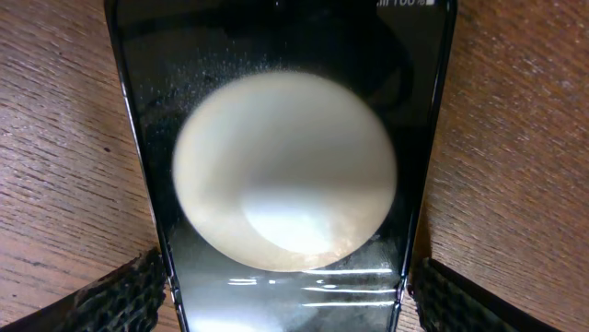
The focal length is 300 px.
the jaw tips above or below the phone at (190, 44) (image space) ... Below.
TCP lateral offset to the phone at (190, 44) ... Left 2.3 cm.
